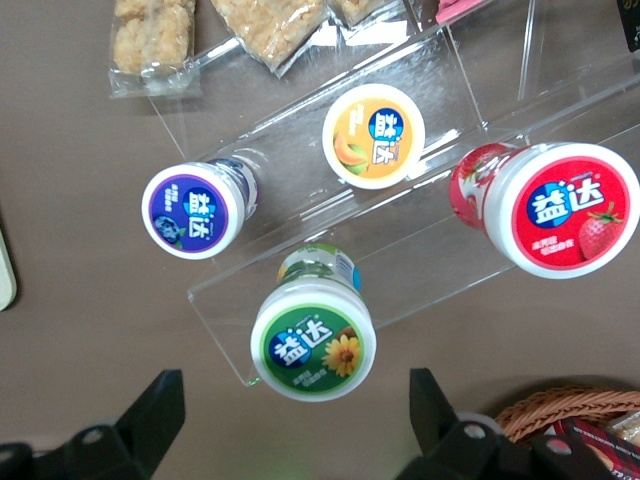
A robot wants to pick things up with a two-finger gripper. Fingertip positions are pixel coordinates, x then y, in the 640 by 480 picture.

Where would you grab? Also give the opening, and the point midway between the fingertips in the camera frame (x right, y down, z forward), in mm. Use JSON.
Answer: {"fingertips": [[240, 311], [390, 324]], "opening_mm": 76, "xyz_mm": [-4, 39, 195]}

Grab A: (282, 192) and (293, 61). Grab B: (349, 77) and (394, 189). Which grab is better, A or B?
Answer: B

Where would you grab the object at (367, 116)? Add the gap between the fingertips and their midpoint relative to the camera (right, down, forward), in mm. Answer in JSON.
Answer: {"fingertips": [[362, 200], [377, 69]], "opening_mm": 77, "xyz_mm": [27, -62, 232]}

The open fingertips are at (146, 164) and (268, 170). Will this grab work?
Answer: Yes

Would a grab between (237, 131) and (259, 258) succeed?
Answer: No

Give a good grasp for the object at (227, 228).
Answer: [[182, 140], [212, 265]]

